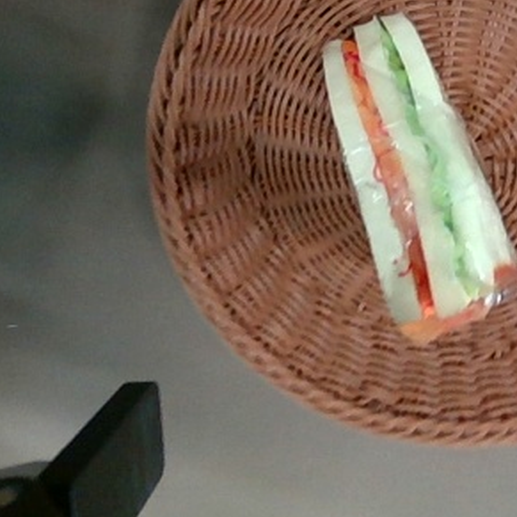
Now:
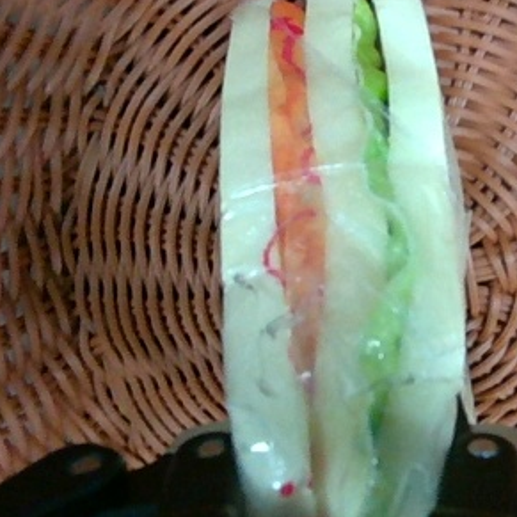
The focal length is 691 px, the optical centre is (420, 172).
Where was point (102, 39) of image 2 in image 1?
[250, 77]
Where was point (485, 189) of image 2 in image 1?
[475, 107]
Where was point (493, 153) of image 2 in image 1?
[474, 87]
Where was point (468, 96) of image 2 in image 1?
[452, 59]
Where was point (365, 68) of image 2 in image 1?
[394, 69]
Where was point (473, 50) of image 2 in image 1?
[449, 31]
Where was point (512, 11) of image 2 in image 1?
[465, 4]
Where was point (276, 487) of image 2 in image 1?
[395, 256]
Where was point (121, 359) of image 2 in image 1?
[304, 245]
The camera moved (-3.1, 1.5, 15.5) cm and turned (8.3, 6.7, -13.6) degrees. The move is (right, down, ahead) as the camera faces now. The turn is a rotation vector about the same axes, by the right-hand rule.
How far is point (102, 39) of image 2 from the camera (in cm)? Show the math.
In image 1: (250, 77)
Lens distortion: small
With the camera's turn undone = (250, 77) rotated by (-8.3, -6.7, 13.6) degrees = (181, 128)
Parallax in y = 128 - 39 = 89 px
Pixels from centre = 128 - 172 = -44 px
Depth = (focal length * move down - pixels from centre * move ahead) / parallax = (691 * 1.5 - (-44) * 15.5) / 89 = (1036.5 - (-682)) / 89 = 1718.5 / 89 = 19.3 cm
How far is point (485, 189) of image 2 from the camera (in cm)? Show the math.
In image 1: (475, 107)
Lens distortion: small
With the camera's turn undone = (475, 107) rotated by (-8.3, -6.7, 13.6) degrees = (396, 212)
Parallax in x = 396 - 485 = -89 px
Pixels from centre = 396 - 420 = -24 px
Depth = (focal length * move right - pixels from centre * move ahead) / parallax = (691 * (-3.1) - (-24) * 15.5) / (-89) = (-2142.1 - (-372)) / (-89) = -1770.1 / (-89) = 19.9 cm
